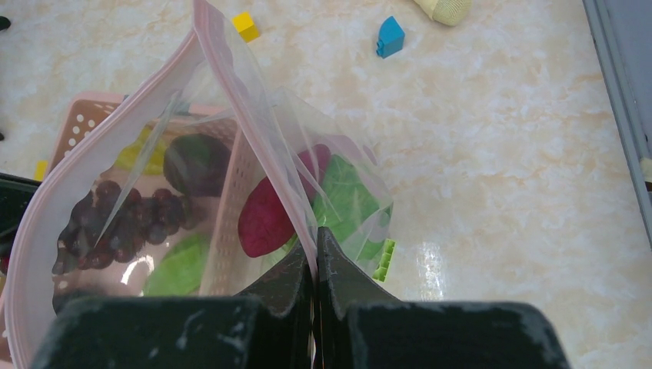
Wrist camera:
proximity winner the small green label at (385, 260) vs the magenta sweet potato at (264, 219)	magenta sweet potato
the spot at pixel (51, 51) depth (from camera) (mm)	493
dist the spot at pixel (271, 35) to the spot at pixel (88, 54) (mm)	276
the spot at pixel (271, 35) observed depth (mm)	461
the spot at pixel (500, 171) depth from viewpoint (mm)	392
distance camera to the spot at pixel (380, 122) (mm)	419
the spot at pixel (522, 109) depth from viewpoint (mm)	405
the spot at pixel (629, 234) depth (mm)	363
